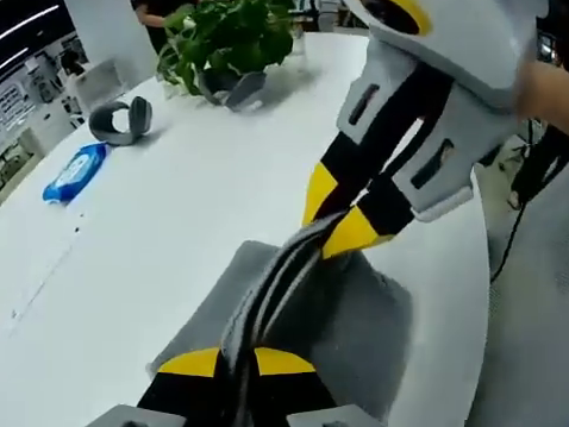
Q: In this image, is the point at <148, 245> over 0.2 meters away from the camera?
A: Yep
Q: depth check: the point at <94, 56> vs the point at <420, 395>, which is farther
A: The point at <94, 56> is more distant.
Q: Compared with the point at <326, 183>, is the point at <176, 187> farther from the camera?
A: Yep
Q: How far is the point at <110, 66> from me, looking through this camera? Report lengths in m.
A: Approximately 2.134 meters.
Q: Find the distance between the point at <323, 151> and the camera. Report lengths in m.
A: The depth is 0.394 meters.
